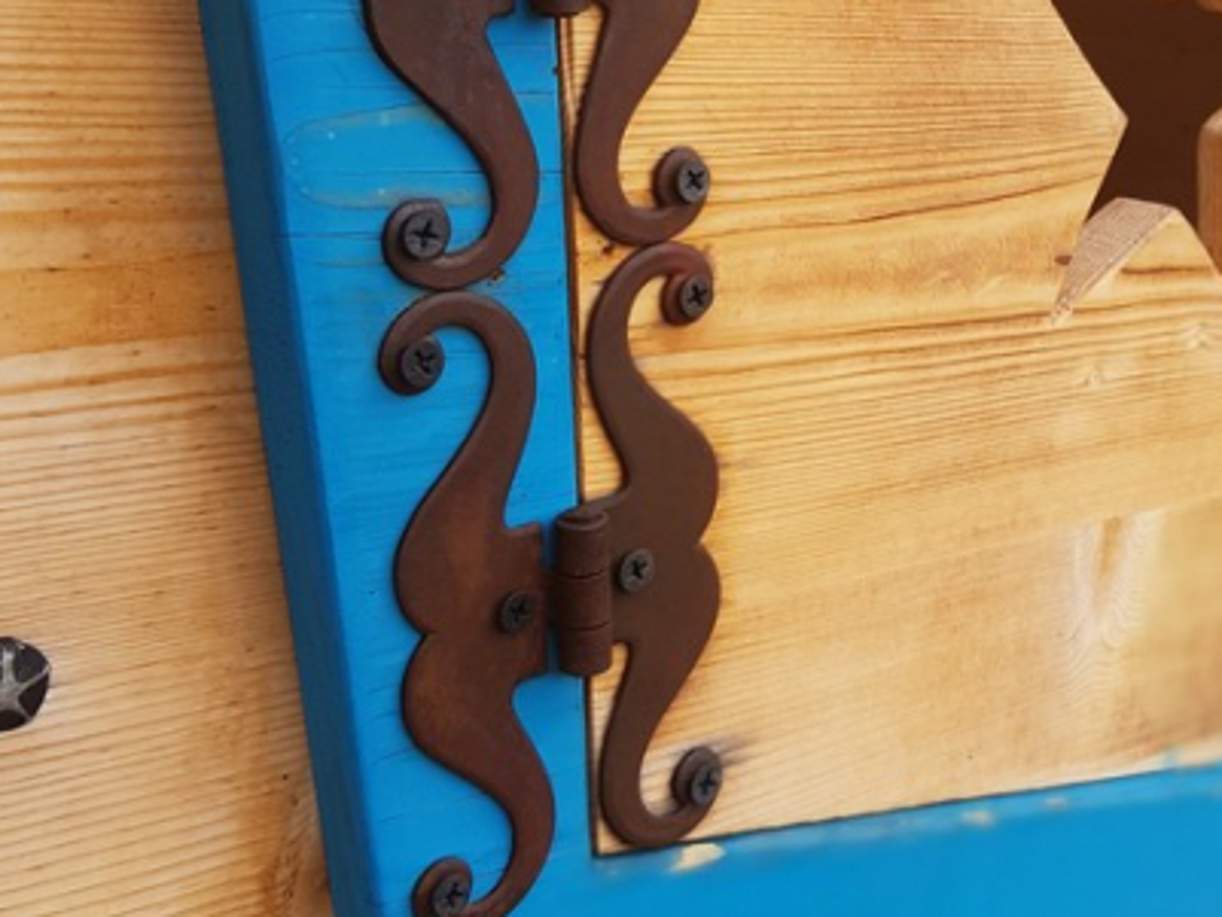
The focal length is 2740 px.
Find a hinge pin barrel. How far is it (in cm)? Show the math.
Location: (583, 592)
Endpoints: (580, 510), (583, 674)
Size in the image = sqrt((583 - 580)^2 + (674 - 510)^2) = 164 px
Real size ≈ 2.2 cm
Distance = focal length * real size / size in the image = 2740 * 2.2 / 164 = 36.8 cm
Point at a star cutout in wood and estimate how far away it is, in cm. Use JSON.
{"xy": [1199, 95], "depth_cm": 49.1}
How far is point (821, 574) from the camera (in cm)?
39.8
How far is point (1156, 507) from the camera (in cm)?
43.6
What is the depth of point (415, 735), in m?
0.358
